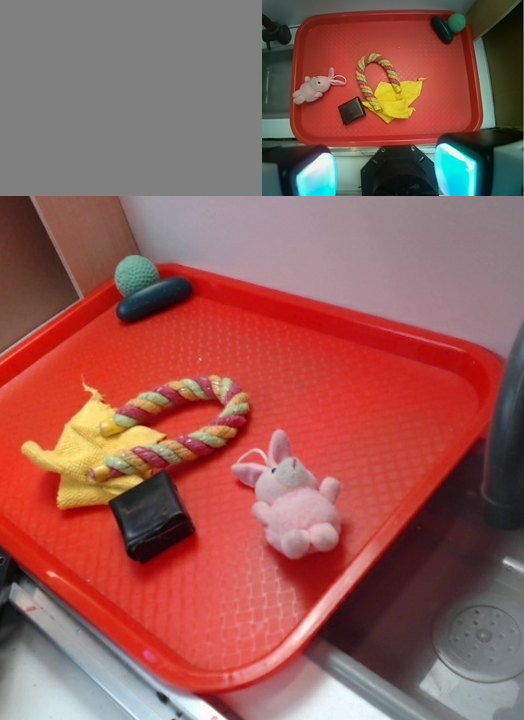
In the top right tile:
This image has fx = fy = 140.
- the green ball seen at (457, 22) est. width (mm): 38
